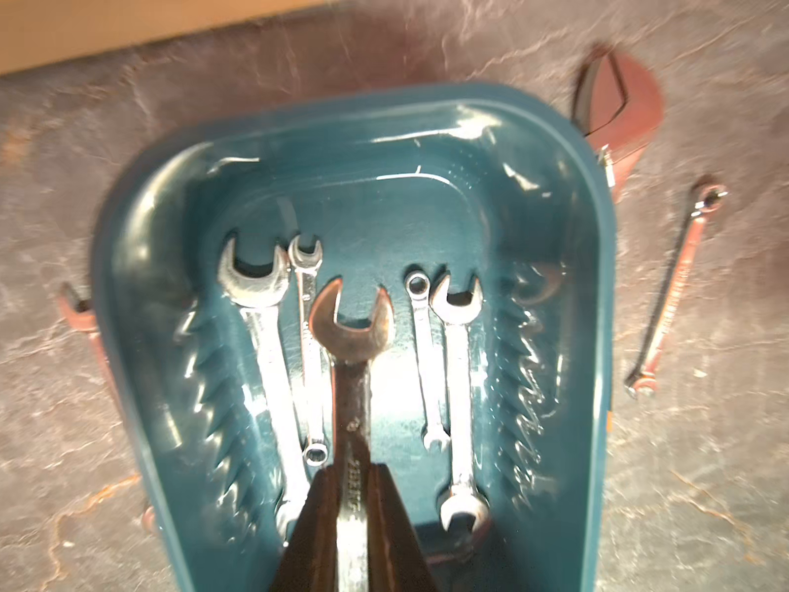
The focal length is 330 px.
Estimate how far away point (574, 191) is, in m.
0.105
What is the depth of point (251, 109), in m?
0.150
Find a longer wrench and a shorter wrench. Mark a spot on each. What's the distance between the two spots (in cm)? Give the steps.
Longer wrench: pixel (258, 294), depth ≈ 16.3 cm
Shorter wrench: pixel (416, 282), depth ≈ 16.9 cm
Offset in the image plane ≈ 7.9 cm
Depth offset = 16.9 - 16.3 = 0.6 cm
Straight-line distance = sqrt(offset in the image plane^2 + depth offset^2) = sqrt(7.9^2 + 0.6^2) = 7.9 cm
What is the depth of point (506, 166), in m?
0.126
